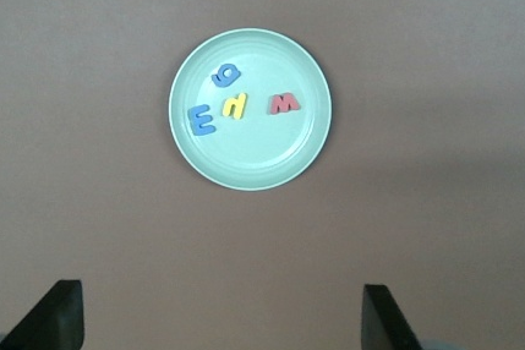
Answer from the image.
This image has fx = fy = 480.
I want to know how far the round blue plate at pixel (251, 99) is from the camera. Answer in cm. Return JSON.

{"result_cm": 60.4}

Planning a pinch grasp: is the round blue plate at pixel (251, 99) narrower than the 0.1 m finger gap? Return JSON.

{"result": false}

